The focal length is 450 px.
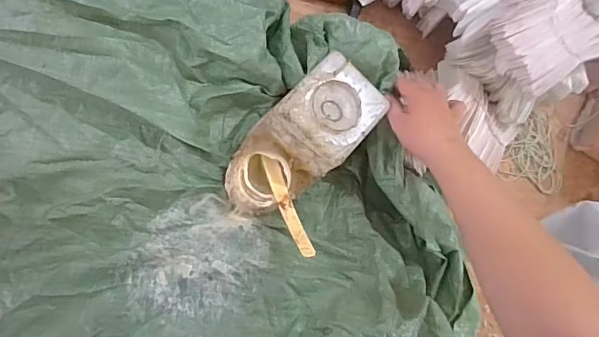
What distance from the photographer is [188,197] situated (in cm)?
59.1

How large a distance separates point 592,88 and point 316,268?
1.824ft

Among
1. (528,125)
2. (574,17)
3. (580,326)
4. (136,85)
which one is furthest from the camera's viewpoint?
(528,125)

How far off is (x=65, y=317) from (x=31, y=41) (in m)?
0.327

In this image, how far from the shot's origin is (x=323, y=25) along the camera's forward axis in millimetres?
572

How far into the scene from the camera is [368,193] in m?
0.660

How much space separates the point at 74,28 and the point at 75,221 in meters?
0.231

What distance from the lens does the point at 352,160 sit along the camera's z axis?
2.126ft

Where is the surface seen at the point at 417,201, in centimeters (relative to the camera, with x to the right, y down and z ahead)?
(14.7, 4.0, 57.9)

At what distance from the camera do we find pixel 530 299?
0.399 m

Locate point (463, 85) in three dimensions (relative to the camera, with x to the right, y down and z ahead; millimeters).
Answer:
(225, -117, 632)

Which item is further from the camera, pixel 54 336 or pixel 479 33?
pixel 479 33

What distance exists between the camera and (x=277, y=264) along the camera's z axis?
1.821 feet

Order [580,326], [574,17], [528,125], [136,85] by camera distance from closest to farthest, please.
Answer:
[580,326] < [136,85] < [574,17] < [528,125]

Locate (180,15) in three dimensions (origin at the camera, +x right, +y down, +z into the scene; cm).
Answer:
(-14.2, -18.3, 52.2)

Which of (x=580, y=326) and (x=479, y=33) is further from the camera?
(x=479, y=33)

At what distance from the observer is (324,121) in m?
0.527

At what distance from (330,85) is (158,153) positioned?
237 mm

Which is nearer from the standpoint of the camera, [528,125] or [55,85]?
[55,85]

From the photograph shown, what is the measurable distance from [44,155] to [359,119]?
0.388 m

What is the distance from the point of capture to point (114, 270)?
548 mm

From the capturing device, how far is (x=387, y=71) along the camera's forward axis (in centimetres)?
58.5

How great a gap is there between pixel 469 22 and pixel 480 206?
271mm
